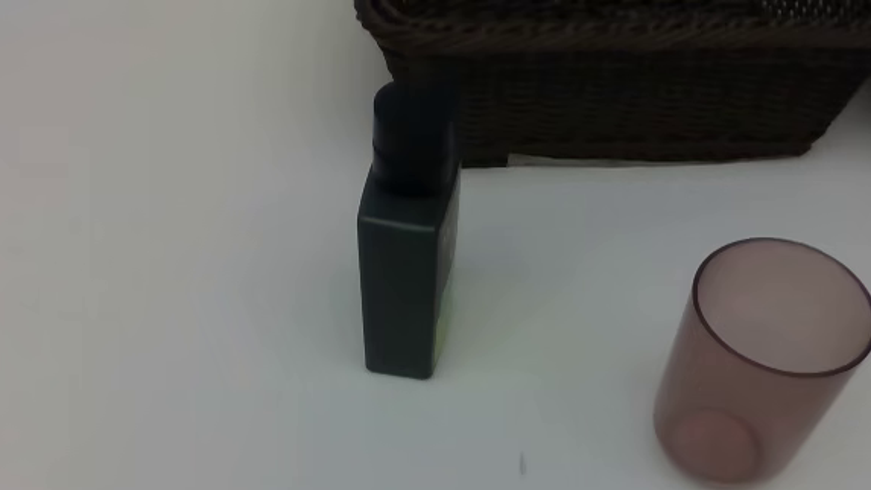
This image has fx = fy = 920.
Input: width check, the mauve cup vs 6 inches: is it wider
(Y/N)
Output: N
Input: What's the camera's distance to the mauve cup? Tell me briefly.
Output: The depth is 15.6 inches.
Input: How long is the mauve cup physically? Tell me briefly.
Output: Maybe 4.2 inches.
